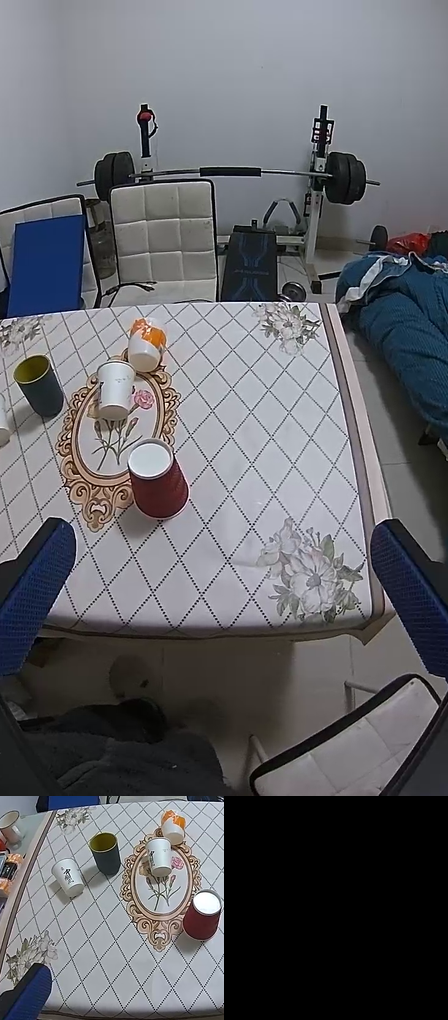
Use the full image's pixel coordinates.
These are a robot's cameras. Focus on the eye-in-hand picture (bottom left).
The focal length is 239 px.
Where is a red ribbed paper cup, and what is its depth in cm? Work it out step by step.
Pixel: (202, 916)
Edges: (187, 909), (219, 920)
Size in pixels = sqrt((219 - 187)^2 + (920 - 909)^2) = 34 px
True size: about 6.9 cm
Distance = focal length * true size / size in pixels = 239 * 6.9 / 34 = 48.5 cm
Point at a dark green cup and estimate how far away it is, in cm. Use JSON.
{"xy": [105, 852], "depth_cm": 55.4}
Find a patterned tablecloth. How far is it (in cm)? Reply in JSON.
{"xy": [105, 961], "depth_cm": 51.1}
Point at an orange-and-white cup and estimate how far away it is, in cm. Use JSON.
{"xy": [172, 826], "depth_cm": 63.7}
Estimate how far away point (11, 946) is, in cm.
53.9
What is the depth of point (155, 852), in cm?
59.7
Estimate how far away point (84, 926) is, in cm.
56.2
